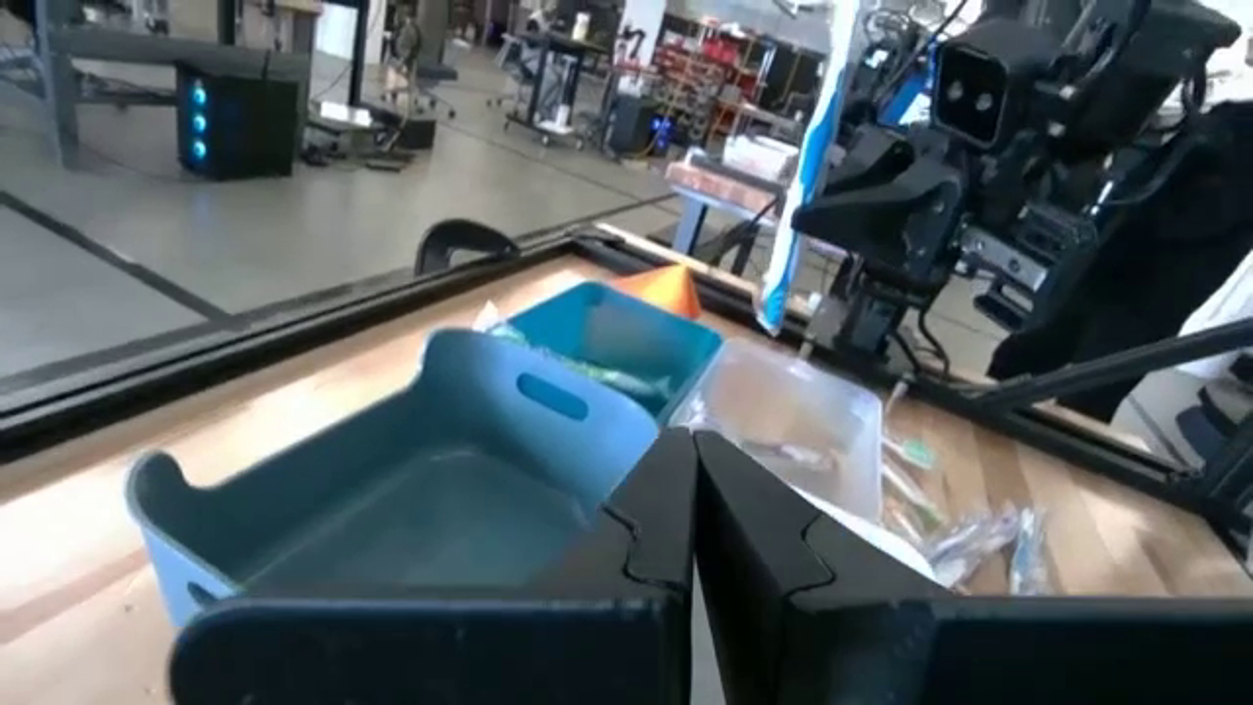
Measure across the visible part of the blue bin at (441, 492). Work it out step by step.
Actual size ~ 21.4 cm
Edge pixels: (163, 592), (623, 398)
Size in the image = sqrt((623 - 163)**2 + (592 - 398)**2) = 499 px
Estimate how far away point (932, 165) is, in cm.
33.2
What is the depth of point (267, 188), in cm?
309.9
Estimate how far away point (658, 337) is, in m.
0.53
